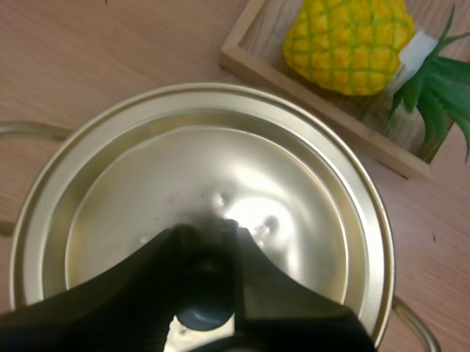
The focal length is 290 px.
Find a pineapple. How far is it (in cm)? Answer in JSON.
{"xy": [343, 44], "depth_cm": 14.1}
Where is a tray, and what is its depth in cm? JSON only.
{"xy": [252, 49], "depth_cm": 19.1}
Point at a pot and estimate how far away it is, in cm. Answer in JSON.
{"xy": [193, 154], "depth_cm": 13.5}
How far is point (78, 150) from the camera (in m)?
0.12
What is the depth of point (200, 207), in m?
0.14
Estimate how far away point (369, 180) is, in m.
0.13
